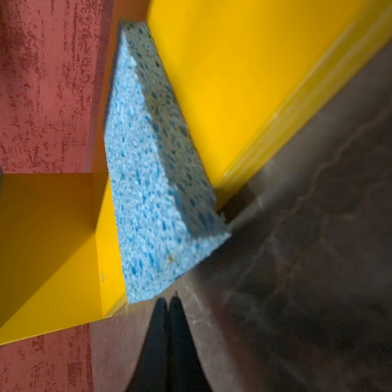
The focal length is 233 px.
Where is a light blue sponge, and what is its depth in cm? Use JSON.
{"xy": [149, 192], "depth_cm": 8.7}
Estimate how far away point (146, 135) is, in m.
0.087
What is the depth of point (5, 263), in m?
0.273
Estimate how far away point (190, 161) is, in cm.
7.9
